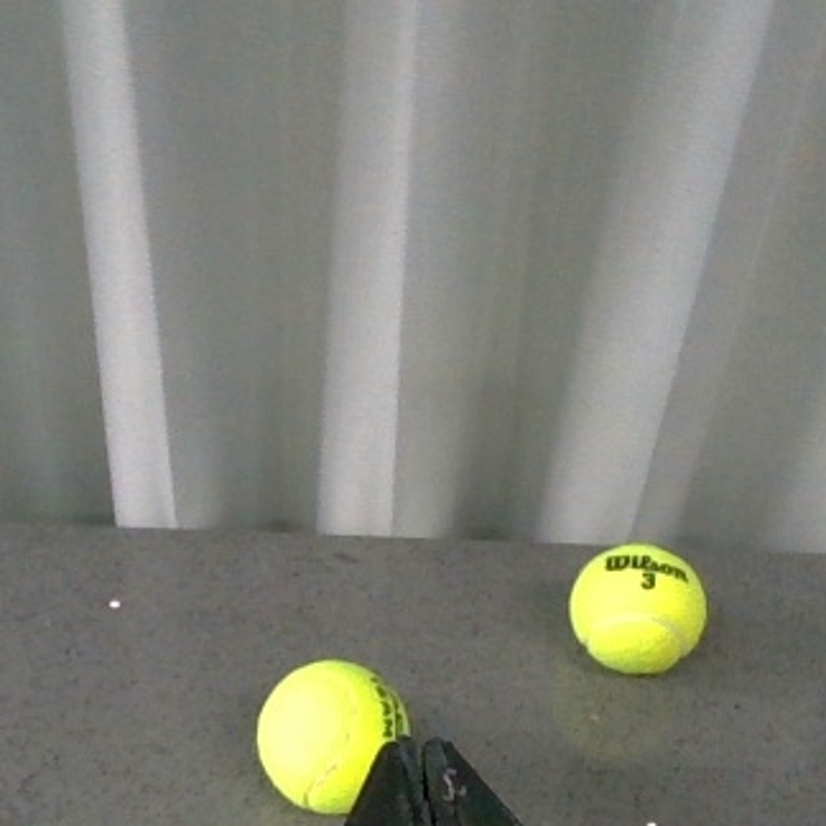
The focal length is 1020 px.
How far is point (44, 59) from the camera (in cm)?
50.2
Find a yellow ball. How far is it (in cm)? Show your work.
Pixel: (638, 608)
Edges: (578, 639), (697, 579)
Size in the image = sqrt((697 - 578)**2 + (639 - 579)**2) = 133 px
Real size ~ 6.7 cm
Depth = focal length * real size / size in the image = 1020 * 6.7 / 133 = 51.4 cm
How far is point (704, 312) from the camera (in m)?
0.56
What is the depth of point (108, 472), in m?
0.65
